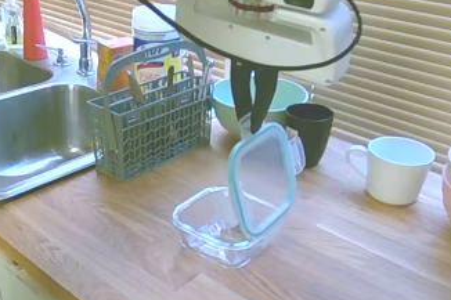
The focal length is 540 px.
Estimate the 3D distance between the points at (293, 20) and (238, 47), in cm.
7.9
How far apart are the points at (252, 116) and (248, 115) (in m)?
0.010
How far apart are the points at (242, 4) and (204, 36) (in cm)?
8.0
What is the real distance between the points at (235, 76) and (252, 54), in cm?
4.6
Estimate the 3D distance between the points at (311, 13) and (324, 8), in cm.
1.7
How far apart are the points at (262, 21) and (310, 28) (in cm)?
5.4
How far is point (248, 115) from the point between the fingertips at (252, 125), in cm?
1.8
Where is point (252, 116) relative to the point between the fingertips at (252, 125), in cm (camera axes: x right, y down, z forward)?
-0.3, -0.7, -2.3
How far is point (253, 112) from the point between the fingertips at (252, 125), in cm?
3.0
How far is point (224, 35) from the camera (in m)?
0.581
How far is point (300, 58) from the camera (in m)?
0.537
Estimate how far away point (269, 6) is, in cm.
52.4
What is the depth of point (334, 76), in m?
0.526
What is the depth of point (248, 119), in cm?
64.5
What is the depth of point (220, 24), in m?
0.576
